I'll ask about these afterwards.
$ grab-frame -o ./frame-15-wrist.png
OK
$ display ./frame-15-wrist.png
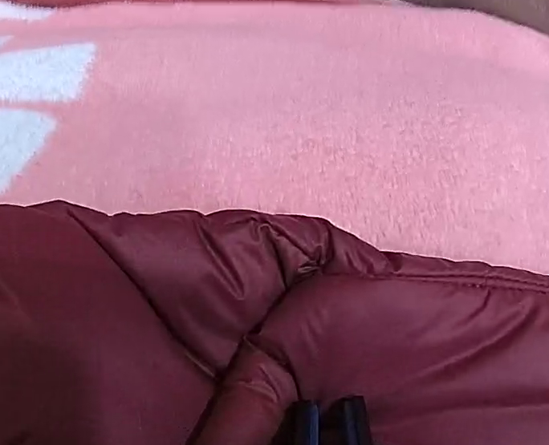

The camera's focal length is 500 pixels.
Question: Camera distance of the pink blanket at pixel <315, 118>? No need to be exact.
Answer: 16 cm or so.

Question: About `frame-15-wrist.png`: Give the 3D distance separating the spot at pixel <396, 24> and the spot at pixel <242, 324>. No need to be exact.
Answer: About 15 cm.

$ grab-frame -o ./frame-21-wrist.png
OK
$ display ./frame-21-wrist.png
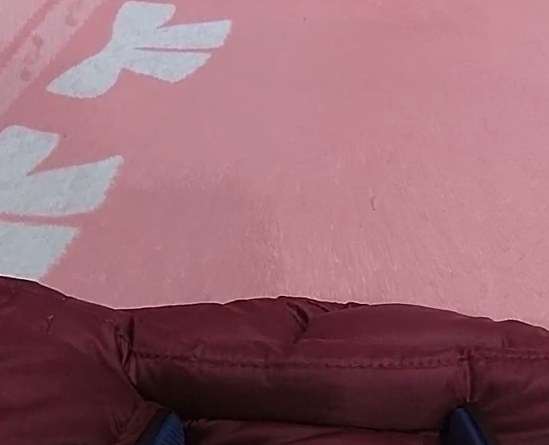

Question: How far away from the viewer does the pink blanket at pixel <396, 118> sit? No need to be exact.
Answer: That's 22 cm.

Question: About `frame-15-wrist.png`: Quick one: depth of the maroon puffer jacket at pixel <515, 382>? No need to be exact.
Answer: Maybe 10 cm.

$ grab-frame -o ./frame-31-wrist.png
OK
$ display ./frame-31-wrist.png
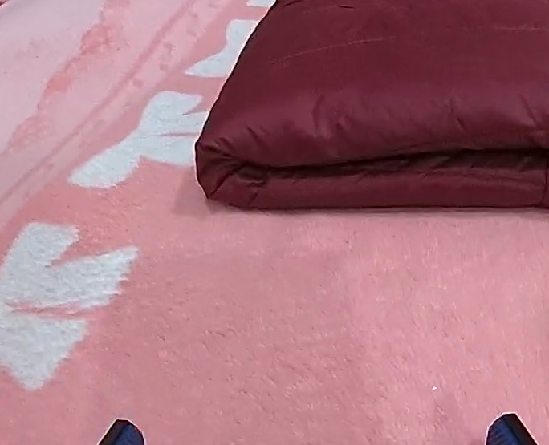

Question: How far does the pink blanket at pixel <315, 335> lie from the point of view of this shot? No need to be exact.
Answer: Approximately 16 cm.

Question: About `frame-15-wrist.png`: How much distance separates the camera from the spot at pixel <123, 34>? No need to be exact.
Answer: The camera is 18 cm from the spot at pixel <123, 34>.

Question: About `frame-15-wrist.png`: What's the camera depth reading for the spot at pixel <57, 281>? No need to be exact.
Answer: Around 10 cm.

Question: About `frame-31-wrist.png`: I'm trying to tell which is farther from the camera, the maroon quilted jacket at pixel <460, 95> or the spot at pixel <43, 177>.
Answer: The spot at pixel <43, 177> lies farther out.

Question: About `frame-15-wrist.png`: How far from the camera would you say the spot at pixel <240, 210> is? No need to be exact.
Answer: Around 12 cm.

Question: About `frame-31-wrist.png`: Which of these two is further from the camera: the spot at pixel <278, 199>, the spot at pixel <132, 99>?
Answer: The spot at pixel <132, 99>, it's more distant.

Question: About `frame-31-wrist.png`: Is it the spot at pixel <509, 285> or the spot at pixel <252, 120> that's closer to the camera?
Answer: The spot at pixel <509, 285> is nearer the lens.

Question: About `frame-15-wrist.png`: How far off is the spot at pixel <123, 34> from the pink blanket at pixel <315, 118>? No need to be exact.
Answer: roughly 8 cm

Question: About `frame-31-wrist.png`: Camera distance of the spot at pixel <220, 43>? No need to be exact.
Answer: Somewhere near 42 cm.

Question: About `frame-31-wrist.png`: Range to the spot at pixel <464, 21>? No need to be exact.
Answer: Depth: 21 cm.

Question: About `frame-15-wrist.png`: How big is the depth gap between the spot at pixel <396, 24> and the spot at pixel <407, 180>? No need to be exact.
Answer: Roughly 5 cm.

